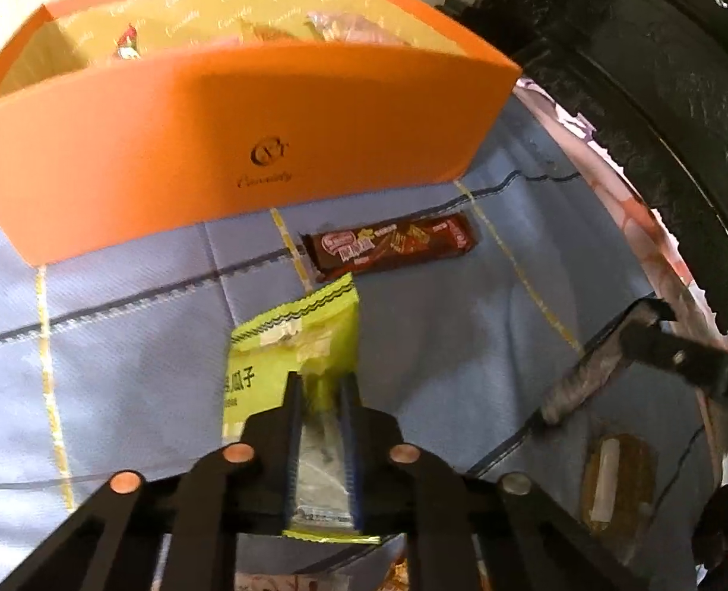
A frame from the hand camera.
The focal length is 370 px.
**Question:** the depth at the blue cloth seen at (117, 378) in m?
**Answer:** 0.14 metres

**Question:** Give the depth of pixel (41, 463) relative to the camera. In m, please.
**Answer:** 0.11 metres

**Question:** How far from the camera would you say pixel (221, 471) is in m?
**Answer:** 0.07 metres

**Question:** From where this photo was taken, how far away is pixel (399, 18) in m?
**Answer:** 0.28 metres

**Question:** depth from camera for pixel (382, 461)
In m, please.
**Answer:** 0.08 metres

